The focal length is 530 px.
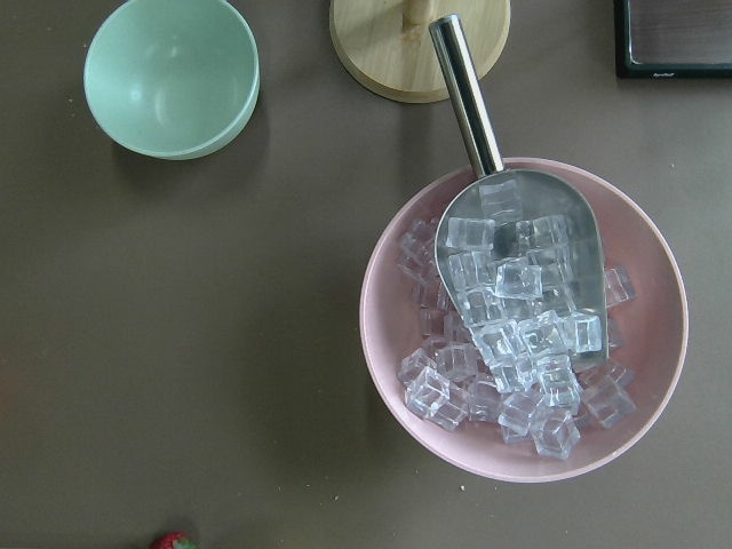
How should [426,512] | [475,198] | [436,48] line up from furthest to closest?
[426,512], [475,198], [436,48]

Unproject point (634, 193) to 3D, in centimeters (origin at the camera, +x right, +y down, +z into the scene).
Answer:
(21.5, -6.4, 42.6)

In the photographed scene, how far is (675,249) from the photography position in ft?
1.379

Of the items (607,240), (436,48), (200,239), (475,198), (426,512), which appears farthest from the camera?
(200,239)

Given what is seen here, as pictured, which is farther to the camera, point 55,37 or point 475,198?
point 55,37

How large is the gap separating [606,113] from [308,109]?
9.73 inches

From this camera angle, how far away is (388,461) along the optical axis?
416 millimetres

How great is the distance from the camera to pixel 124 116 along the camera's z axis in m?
0.422

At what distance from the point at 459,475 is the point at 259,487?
6.22 inches

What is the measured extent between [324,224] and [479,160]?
16.2 centimetres

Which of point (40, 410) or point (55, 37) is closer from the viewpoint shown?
point (40, 410)

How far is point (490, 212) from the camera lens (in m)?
0.340

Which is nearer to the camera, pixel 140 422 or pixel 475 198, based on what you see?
pixel 475 198

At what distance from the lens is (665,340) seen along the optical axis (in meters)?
0.334

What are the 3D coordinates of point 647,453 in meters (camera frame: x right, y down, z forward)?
(0.216, 0.139, 0.406)

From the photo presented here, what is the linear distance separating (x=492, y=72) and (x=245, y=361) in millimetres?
315

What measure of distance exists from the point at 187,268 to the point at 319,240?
0.113 metres

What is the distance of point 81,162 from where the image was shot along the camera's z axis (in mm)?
456

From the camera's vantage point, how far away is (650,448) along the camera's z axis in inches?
15.99

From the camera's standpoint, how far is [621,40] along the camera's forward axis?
0.429 meters

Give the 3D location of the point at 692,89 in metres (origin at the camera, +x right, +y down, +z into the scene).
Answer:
(0.266, -0.150, 0.431)

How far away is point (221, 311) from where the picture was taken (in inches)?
17.16

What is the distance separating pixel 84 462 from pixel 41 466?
0.036 meters
